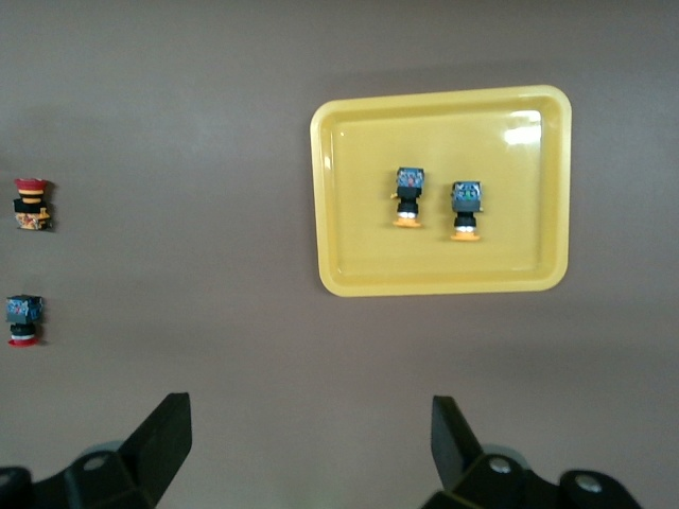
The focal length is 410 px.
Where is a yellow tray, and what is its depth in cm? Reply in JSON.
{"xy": [503, 138], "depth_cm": 55.0}
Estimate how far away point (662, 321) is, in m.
0.562
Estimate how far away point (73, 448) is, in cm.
69.2
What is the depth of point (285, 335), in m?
0.623
